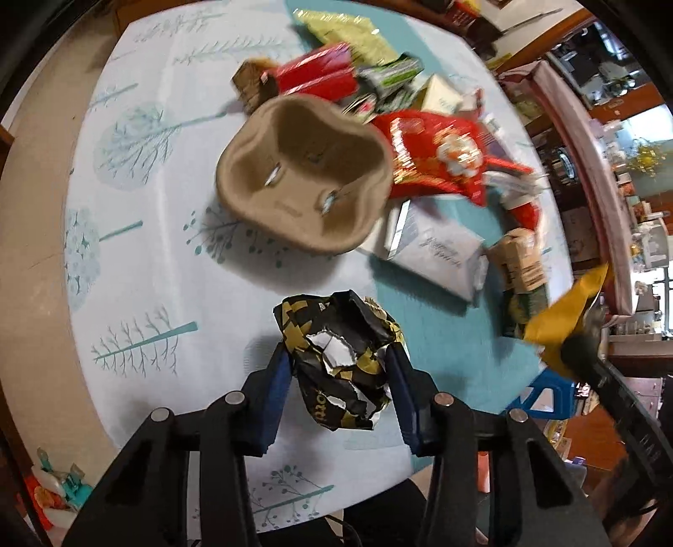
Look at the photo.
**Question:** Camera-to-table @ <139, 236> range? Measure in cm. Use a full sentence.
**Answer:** The camera is separated from the table @ <139, 236> by 13.7 cm.

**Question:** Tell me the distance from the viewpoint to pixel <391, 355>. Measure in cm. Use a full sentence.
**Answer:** In camera coordinates, pixel <391, 355> has a depth of 10.3 cm.

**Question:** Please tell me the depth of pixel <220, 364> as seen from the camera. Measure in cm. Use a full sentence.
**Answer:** From the lens, pixel <220, 364> is about 14.9 cm away.

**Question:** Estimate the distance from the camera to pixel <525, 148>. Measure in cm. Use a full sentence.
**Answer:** As far as I can tell, pixel <525, 148> is 30.1 cm from the camera.

